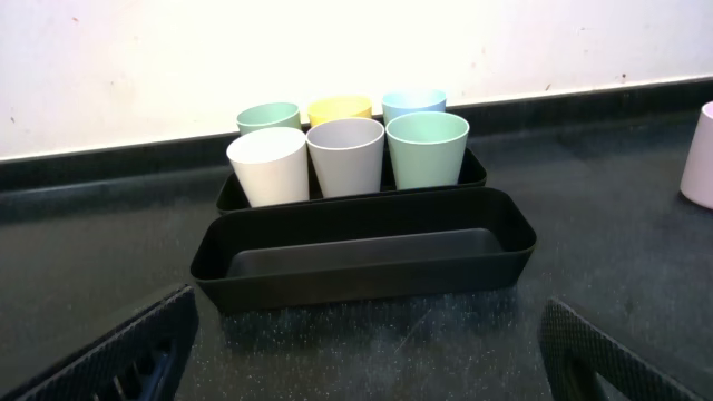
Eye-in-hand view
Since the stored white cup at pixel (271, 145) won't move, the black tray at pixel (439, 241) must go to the left in the image to meet it.
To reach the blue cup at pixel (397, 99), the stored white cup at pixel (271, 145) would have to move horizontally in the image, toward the right.
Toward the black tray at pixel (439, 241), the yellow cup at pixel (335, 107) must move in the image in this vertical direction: down.
